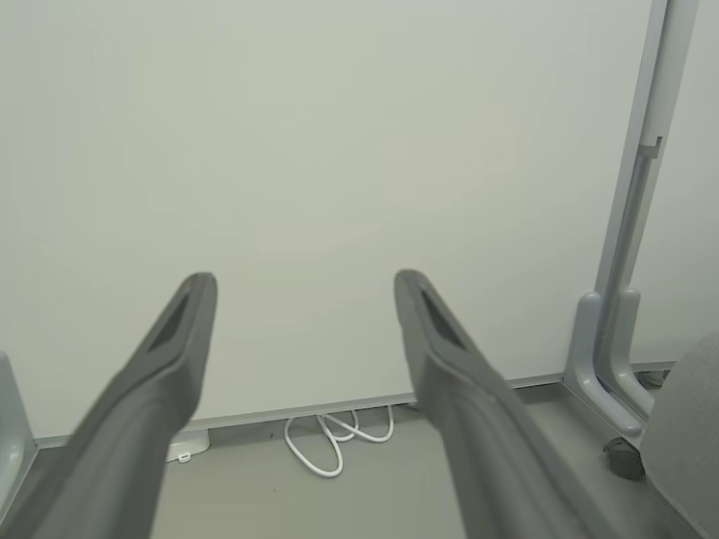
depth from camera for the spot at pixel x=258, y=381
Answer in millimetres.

755

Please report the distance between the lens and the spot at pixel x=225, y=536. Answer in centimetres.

65.9

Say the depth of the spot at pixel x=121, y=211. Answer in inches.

23.7

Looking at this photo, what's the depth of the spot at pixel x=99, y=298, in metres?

0.641

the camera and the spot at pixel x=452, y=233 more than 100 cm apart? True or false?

False.

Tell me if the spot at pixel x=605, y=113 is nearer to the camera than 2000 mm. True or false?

True.

